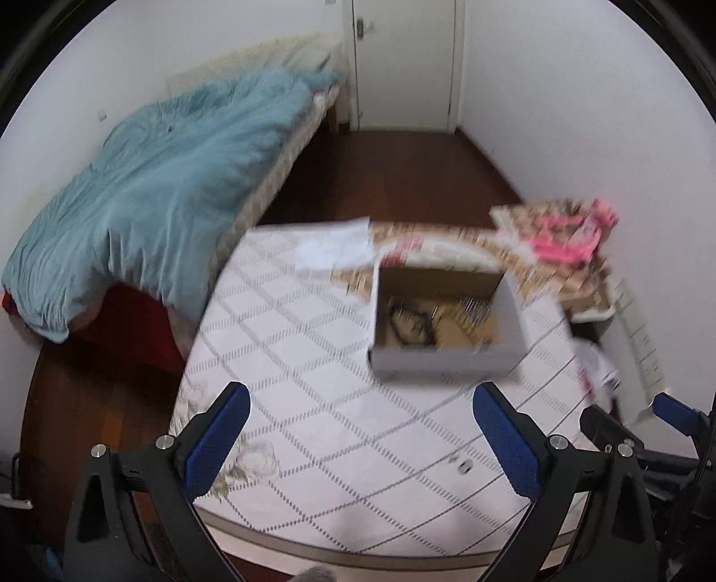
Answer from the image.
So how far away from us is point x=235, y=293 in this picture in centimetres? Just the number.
41

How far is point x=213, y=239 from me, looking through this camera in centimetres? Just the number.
43

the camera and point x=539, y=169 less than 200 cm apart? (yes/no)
Yes.

